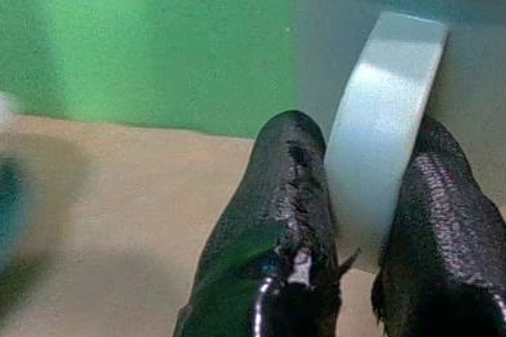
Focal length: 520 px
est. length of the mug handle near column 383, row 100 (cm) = 3.6
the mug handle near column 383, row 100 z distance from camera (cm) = 7.3
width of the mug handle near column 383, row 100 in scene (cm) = 1.2
